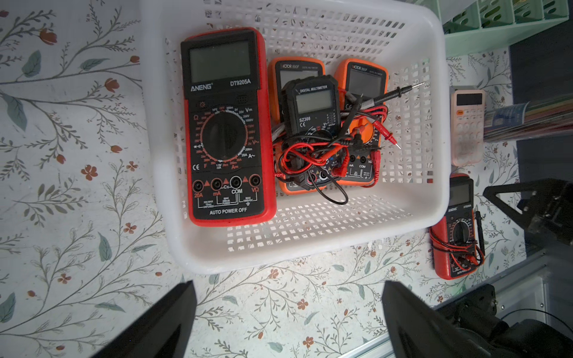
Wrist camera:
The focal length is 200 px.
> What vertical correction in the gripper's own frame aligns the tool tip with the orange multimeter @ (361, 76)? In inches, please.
3.2 inches up.
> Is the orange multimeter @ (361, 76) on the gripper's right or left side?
Right.
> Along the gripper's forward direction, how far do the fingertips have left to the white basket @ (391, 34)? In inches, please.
Roughly 10.4 inches.
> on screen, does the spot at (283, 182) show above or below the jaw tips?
Above.
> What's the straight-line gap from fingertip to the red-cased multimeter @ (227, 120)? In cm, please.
Roughly 15.6 centimeters.
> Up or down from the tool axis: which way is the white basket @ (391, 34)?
Up.
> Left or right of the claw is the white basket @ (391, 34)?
Right.
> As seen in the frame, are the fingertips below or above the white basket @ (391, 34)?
Below.
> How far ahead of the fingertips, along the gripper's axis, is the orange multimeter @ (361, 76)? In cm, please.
Roughly 26.8 centimeters.
